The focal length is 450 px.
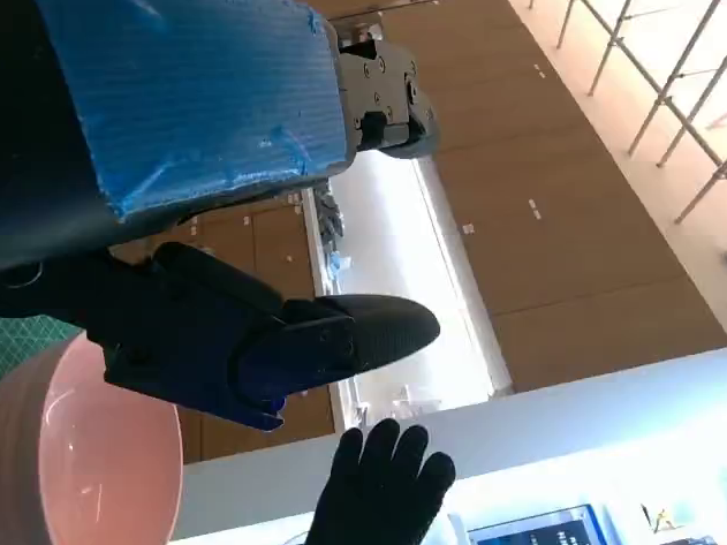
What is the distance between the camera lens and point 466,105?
8.052 ft

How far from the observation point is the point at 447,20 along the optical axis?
9.463ft

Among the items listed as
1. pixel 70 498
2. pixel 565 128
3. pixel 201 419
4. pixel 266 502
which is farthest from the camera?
pixel 565 128

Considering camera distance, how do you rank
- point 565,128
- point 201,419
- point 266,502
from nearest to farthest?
point 266,502
point 201,419
point 565,128

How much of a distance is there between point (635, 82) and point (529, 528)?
2917 millimetres

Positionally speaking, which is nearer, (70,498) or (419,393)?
(70,498)

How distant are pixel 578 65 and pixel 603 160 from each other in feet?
4.49

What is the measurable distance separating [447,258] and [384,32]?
5.590 feet

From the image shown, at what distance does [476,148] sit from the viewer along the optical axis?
228.7 cm

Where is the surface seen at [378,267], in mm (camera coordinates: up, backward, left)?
(23, -2322, -77)

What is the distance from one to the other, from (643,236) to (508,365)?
82.9 cm

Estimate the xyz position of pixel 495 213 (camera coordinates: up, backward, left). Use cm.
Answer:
(26.8, -206.7, -60.5)

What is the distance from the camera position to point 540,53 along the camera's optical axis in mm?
2591

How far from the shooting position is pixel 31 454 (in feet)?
0.77

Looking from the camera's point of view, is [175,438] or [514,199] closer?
[175,438]

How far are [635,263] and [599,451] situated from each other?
1187 mm

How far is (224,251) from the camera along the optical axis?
206.2cm

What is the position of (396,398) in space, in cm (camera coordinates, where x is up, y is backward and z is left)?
(-55.2, -198.4, -14.7)

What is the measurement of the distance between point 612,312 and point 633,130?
158.6cm

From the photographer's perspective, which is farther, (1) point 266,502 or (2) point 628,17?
(2) point 628,17

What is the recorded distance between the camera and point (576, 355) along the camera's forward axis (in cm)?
168.4

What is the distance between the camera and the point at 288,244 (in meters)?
2.07

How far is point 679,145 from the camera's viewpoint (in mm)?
2615
